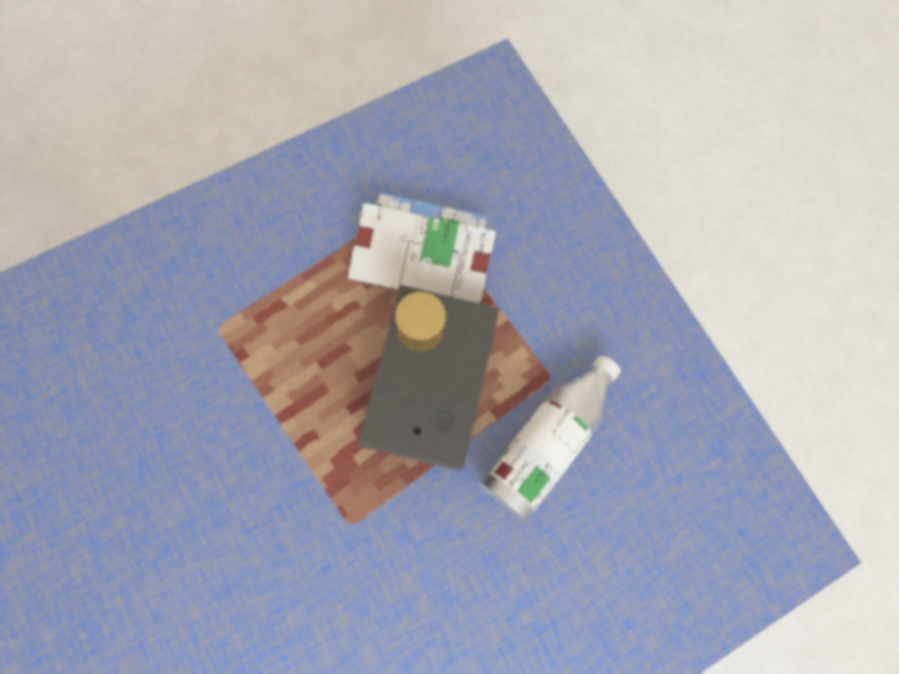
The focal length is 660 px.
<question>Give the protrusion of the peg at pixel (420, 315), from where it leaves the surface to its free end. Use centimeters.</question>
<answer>5.5 centimetres</answer>
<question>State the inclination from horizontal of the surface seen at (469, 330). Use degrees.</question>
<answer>0°</answer>
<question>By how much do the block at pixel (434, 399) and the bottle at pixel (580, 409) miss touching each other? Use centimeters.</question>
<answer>2.6 centimetres</answer>
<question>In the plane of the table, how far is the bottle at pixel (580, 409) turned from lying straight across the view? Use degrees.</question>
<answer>51°</answer>
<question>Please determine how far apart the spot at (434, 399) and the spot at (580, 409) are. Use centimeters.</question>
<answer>16.3 centimetres</answer>
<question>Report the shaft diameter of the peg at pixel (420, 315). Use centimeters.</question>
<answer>5.1 centimetres</answer>
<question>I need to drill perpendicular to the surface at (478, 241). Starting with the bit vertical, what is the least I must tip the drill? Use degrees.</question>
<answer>20°</answer>
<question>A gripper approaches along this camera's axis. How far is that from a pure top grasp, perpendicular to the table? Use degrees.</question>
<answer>15°</answer>
